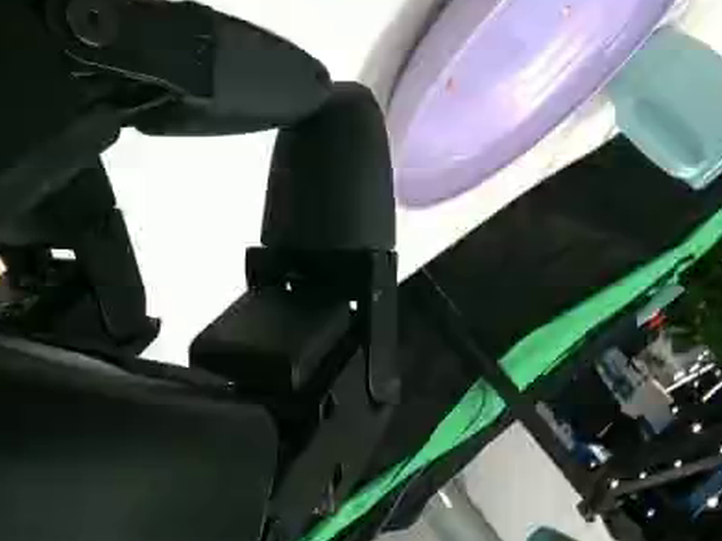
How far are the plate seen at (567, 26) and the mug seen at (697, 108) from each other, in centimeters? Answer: 17.2 cm
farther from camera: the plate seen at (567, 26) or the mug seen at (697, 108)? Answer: The mug
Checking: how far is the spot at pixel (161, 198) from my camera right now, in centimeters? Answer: 26.1 cm
